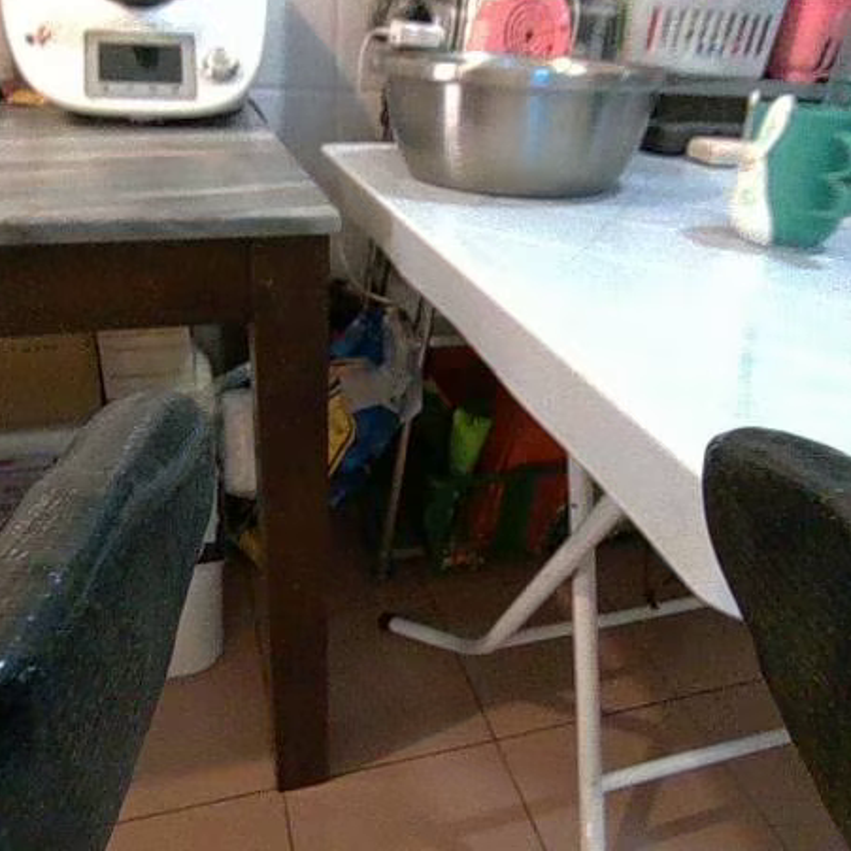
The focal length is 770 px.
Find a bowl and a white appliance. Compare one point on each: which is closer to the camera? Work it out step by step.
Bowl: pixel (512, 125), depth: about 61.9 cm
White appliance: pixel (161, 38), depth: about 85.9 cm
Compare the depths: 61.9 < 85.9
Closer to the camera: bowl
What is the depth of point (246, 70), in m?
0.87
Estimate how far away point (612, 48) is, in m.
0.95
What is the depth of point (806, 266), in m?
0.50
